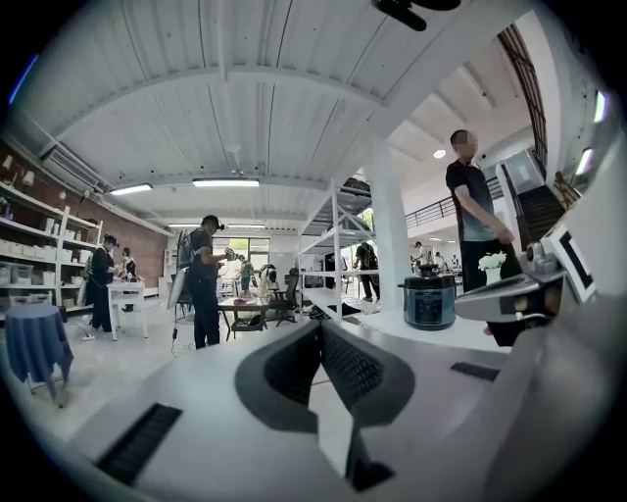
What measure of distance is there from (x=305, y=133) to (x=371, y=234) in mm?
1649

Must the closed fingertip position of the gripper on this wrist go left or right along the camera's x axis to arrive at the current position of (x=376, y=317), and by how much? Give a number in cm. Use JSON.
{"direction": "right", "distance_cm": 34.3}

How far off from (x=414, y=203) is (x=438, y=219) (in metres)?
1.48

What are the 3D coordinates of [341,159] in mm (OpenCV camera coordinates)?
(413, -1557, 2289)

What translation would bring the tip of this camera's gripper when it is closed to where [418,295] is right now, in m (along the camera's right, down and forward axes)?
(0.420, 0.139, 0.429)

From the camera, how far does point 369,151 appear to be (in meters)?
1.51

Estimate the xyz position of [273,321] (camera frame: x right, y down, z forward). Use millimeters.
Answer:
(-877, 1438, 2757)

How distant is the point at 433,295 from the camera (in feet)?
1.62

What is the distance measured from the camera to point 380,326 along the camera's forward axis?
64.1 centimetres

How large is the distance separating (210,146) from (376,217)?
2572mm

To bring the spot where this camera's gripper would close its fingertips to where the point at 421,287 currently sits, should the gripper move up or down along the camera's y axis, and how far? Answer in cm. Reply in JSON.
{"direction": "down", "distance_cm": 10.7}

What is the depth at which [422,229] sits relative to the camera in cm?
603.0

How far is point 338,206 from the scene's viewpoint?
142.4 centimetres

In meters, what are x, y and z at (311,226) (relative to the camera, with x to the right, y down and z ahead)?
(-0.111, -0.414, 2.624)

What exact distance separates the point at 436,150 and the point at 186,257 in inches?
313.43

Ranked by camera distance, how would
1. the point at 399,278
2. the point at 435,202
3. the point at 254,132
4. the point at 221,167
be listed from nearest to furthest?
the point at 399,278, the point at 254,132, the point at 221,167, the point at 435,202

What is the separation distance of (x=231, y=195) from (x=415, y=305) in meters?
4.00

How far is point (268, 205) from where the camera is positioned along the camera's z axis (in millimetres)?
3933

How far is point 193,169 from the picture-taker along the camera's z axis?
2.05 metres

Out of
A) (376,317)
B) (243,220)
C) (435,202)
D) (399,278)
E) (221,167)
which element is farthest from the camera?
(435,202)

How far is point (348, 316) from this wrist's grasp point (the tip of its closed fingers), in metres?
1.47

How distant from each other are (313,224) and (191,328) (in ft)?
9.52

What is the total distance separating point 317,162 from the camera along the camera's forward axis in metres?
2.36

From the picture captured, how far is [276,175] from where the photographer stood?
2.68 m

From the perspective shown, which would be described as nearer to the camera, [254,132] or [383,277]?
[383,277]

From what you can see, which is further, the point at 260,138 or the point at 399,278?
the point at 260,138

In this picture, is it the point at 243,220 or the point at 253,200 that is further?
the point at 243,220
